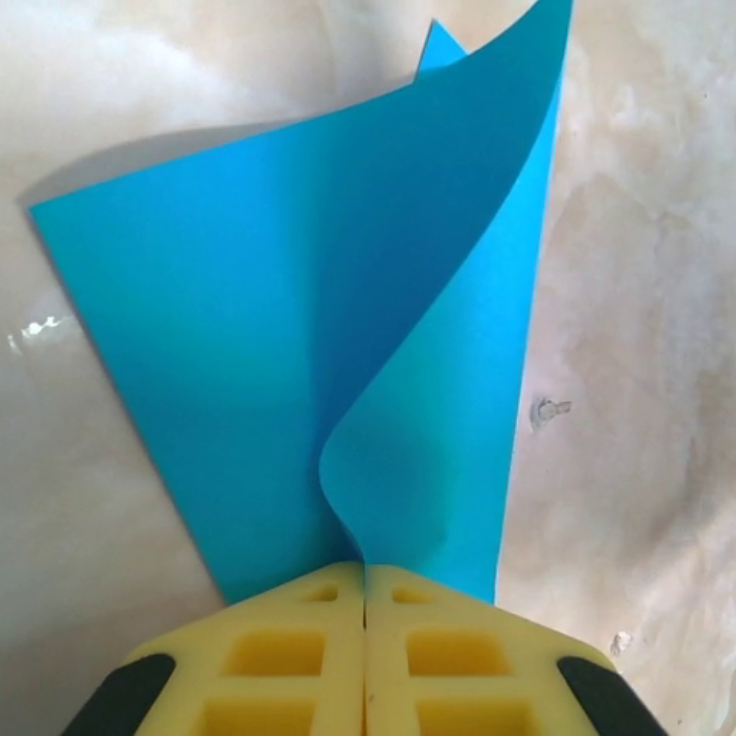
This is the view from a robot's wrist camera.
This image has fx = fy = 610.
The distance separating the cyan-blue paper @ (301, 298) from the fingertips is 2 inches.
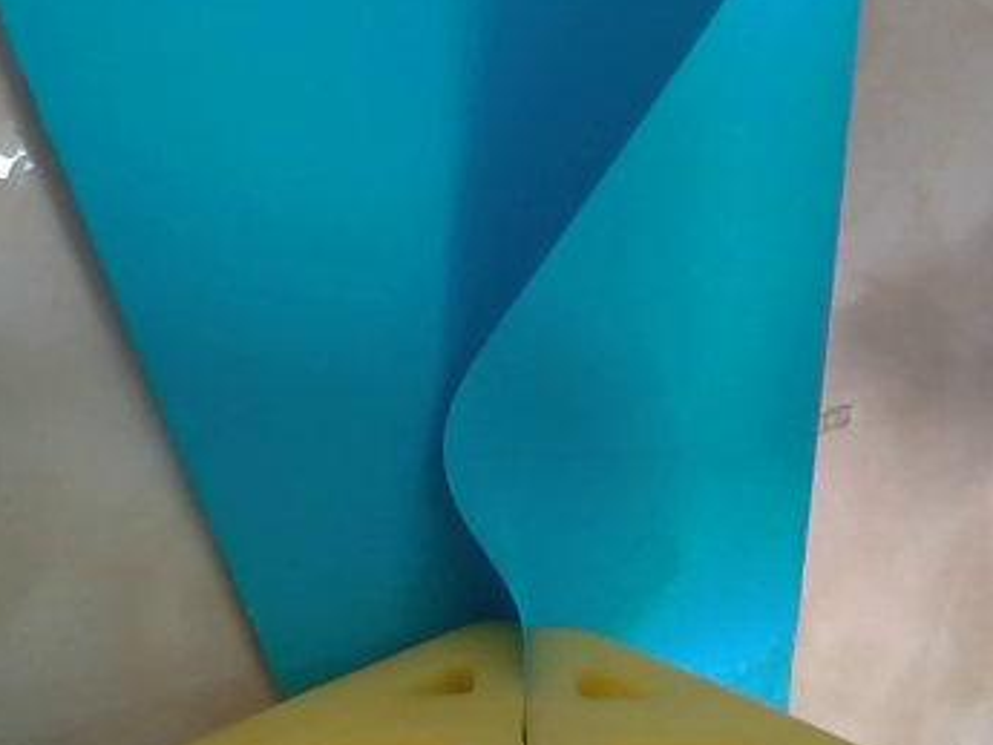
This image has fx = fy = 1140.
The distance separating the cyan-blue paper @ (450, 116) from the fingertips is 2 inches.
